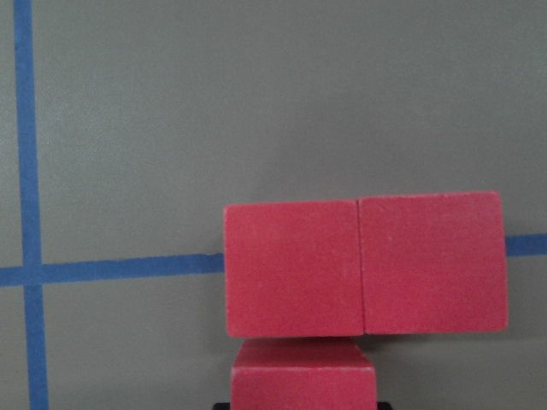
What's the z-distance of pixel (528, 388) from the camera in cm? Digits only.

18.5

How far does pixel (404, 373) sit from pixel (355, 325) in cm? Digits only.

6.5

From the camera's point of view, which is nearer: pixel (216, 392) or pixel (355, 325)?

pixel (355, 325)

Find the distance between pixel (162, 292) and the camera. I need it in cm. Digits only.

19.8

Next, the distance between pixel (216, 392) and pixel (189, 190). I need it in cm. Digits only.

10.1

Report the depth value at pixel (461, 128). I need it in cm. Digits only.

19.3

